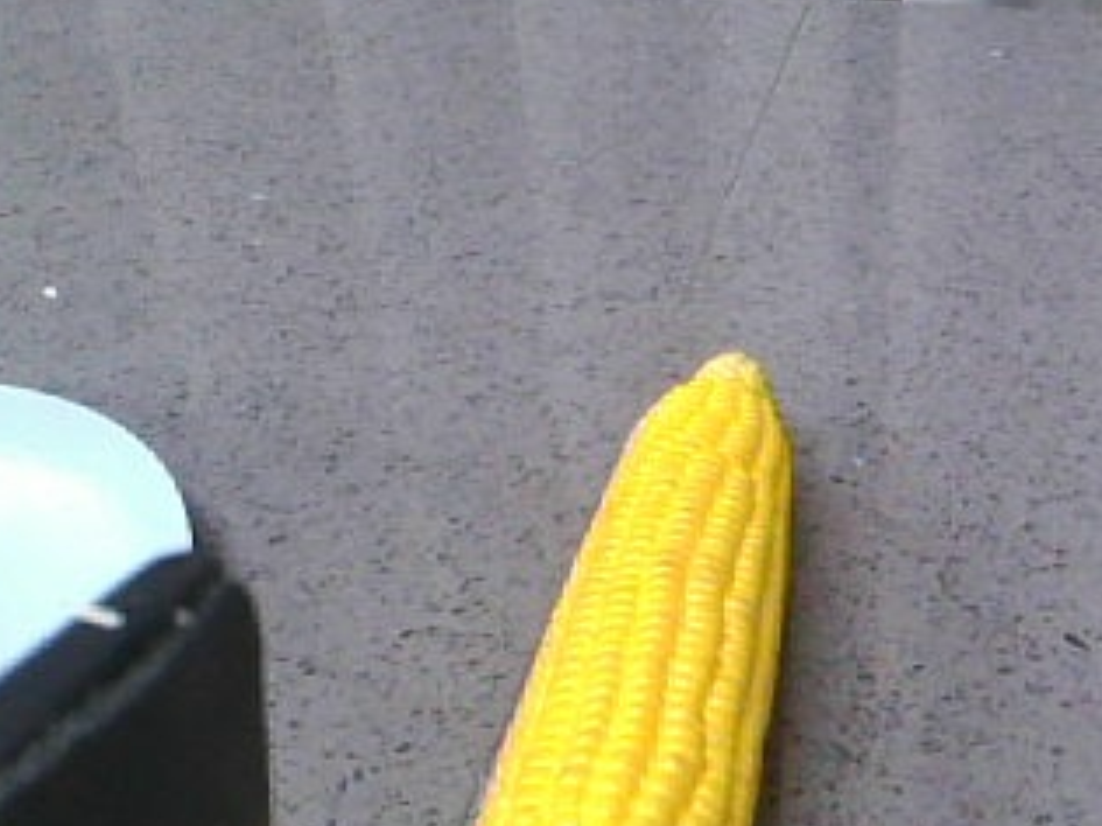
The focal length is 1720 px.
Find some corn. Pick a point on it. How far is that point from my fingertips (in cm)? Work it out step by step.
Where the fingertips would meet: pixel (834, 663), depth: about 11.7 cm
Corn: pixel (617, 806), depth: about 30.7 cm
Ahead = object depth - fingertip depth = 30.7 - 11.7 = 19.0 cm
Right of the fingertips: about -3.4 cm
Down from the fingertips: about 7.7 cm
Straight-line distance = sqrt(ahead^2 + right^2 + down^2) = sqrt(19.0^2 + (-3.4)^2 + 7.7^2) = 20.8 cm
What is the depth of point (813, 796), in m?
0.366
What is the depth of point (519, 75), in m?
0.661
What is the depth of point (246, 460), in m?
0.461
